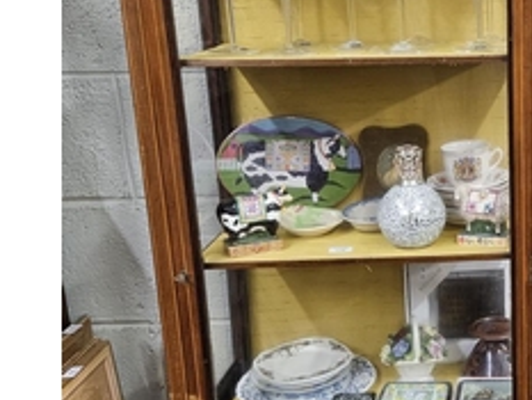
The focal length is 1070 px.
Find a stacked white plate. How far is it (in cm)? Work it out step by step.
Location: (304, 378)
Edges: (238, 389), (371, 364)
Apparent size = √((371 - 238)² + (389 - 364)²) = 135 px
True size ≈ 20.7 cm
Depth = focal length × true size / apparent size = 1070 × 20.7 / 135 = 164.1 cm
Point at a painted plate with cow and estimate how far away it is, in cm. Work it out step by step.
Location: (291, 161)
Edges: (218, 154), (361, 168)
Apparent size = √((361 - 218)² + (168 - 154)²) = 144 px
True size ≈ 21.7 cm
Depth = focal length × true size / apparent size = 1070 × 21.7 / 144 = 161.2 cm
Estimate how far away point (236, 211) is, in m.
1.574
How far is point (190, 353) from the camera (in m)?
1.509
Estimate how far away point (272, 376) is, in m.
1.641
